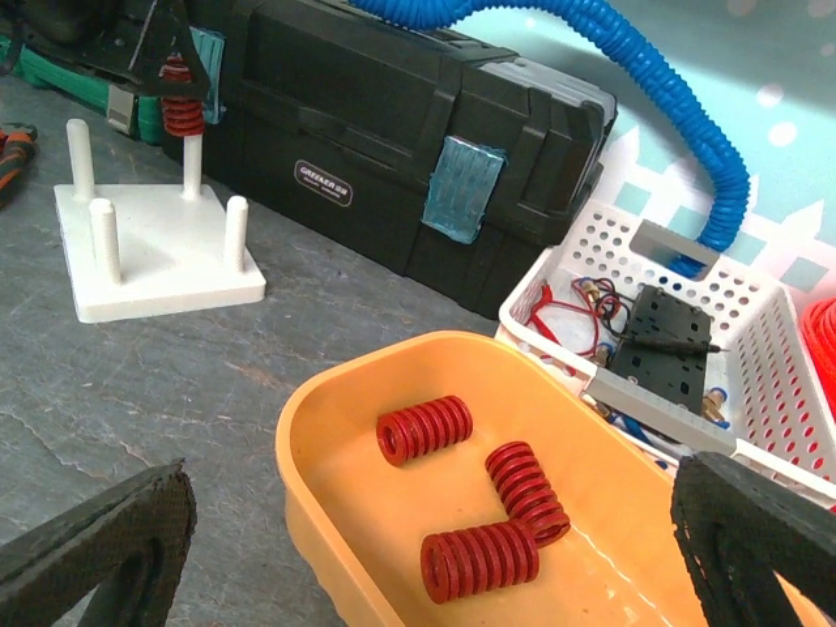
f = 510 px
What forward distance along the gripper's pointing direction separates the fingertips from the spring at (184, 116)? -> 13.1 inches
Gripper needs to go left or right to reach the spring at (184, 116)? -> left
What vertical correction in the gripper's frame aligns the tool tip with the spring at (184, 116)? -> 1.3 inches up
